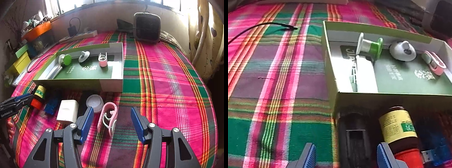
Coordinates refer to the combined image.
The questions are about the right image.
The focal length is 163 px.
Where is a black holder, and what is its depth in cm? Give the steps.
Pixel: (356, 154)
Opposite edges: (339, 152), (371, 150)
Apparent size = √((371 − 339)² + (152 − 150)²) = 32 px
Real size ≈ 2.4 cm
Distance from the camera = focal length × real size / apparent size = 163 × 2.4 / 32 = 12.2 cm
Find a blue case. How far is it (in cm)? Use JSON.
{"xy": [435, 147], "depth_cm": 14.0}
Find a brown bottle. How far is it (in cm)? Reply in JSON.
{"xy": [399, 134], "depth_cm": 12.0}
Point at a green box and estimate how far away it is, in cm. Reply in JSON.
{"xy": [409, 101], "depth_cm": 14.7}
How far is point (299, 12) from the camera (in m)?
0.31
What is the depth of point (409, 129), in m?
0.12
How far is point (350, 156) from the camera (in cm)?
11.2
